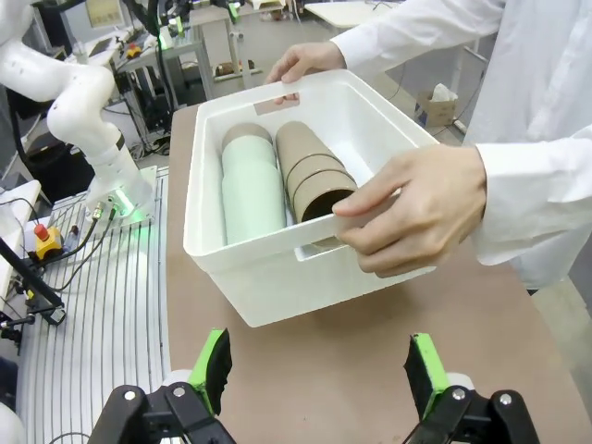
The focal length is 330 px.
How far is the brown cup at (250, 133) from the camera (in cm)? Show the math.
True span ≈ 7.4 cm
Edges: (223, 137), (268, 132)
Span in pixels = sqrt((268 - 223)^2 + (137 - 132)^2) = 45 px
Distance = focal length * true span / span in pixels = 330 * 7.4 / 45 = 54.3 cm
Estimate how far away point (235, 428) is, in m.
0.39
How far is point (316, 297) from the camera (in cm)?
35.3
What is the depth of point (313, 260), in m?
0.30
